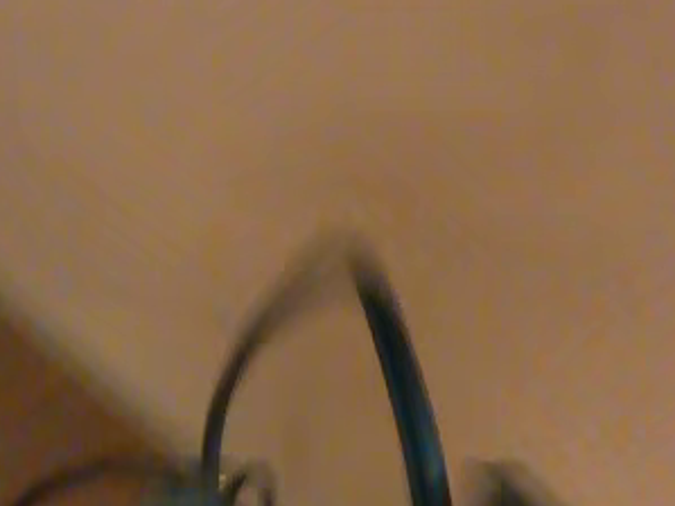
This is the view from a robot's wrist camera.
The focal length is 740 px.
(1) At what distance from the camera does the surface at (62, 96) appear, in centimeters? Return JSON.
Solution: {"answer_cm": 40.6}
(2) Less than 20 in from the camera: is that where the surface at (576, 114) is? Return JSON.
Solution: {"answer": true}
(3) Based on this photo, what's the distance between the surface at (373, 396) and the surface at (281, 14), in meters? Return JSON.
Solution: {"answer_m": 0.176}
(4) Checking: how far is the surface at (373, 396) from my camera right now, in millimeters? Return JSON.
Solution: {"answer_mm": 347}
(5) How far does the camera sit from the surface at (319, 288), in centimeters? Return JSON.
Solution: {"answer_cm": 34.0}
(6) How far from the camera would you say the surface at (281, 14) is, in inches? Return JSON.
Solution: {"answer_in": 11.6}
